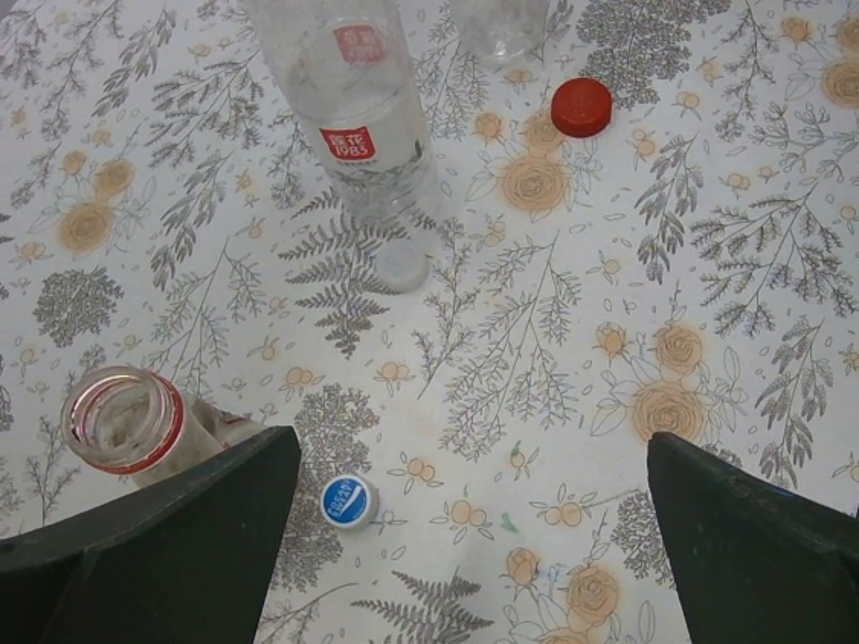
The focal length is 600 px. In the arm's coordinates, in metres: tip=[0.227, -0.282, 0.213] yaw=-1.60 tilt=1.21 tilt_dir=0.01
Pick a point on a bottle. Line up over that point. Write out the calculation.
Bottle: at (337, 57)
Where the gripper would land: (504, 518)
Offset right in the picture ≈ -0.066 m
Offset up in the picture ≈ 0.185 m
Picture right, in the arm's axes = (cos(yaw), sin(yaw)) = (cos(-1.60), sin(-1.60)) = (-0.029, -1.000)
Picture up, in the arm's axes = (-sin(yaw), cos(yaw)) = (1.000, -0.029)
Move = offset right × picture right + offset up × picture up = -0.066 × (-0.029, -1.000) + 0.185 × (1.000, -0.029) = (0.187, 0.061) m
Goal = tip + move = (0.227, -0.282) + (0.187, 0.061) = (0.414, -0.221) m
Length of the move = √(0.187² + 0.061²) = 0.197 m
Lined up before moving (within 0.02 m)? 0.197 ≥ 0.02, so no
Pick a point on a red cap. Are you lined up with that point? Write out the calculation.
Red cap: at (582, 103)
Where the gripper would land: (504, 518)
Offset right in the picture ≈ 0.053 m
Offset up in the picture ≈ 0.264 m
Picture right, in the arm's axes = (cos(yaw), sin(yaw)) = (cos(-1.60), sin(-1.60)) = (-0.029, -1.000)
Picture up, in the arm's axes = (-sin(yaw), cos(yaw)) = (1.000, -0.029)
Move = offset right × picture right + offset up × picture up = 0.053 × (-0.029, -1.000) + 0.264 × (1.000, -0.029) = (0.262, -0.061) m
Goal = tip + move = (0.227, -0.282) + (0.262, -0.061) = (0.489, -0.343) m
Length of the move = √(0.262² + (-0.061)²) = 0.269 m
Lined up (within 0.02 m)? 0.269 ≥ 0.02, so no
